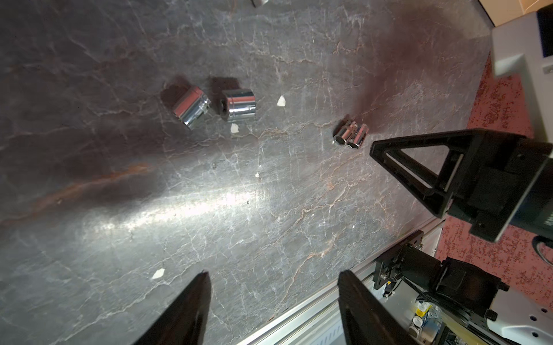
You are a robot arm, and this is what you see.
Operator: Need to know the nearer one: pixel column 478, row 111 or pixel column 349, row 17.
Robot: Pixel column 349, row 17
Operator: What depth would a depth sensor at the camera report for pixel column 246, row 233?
Robot: ~18.2 centimeters
Operator: Need the closer of pixel column 363, row 127 and pixel column 282, row 142 to the camera.
Robot: Pixel column 282, row 142
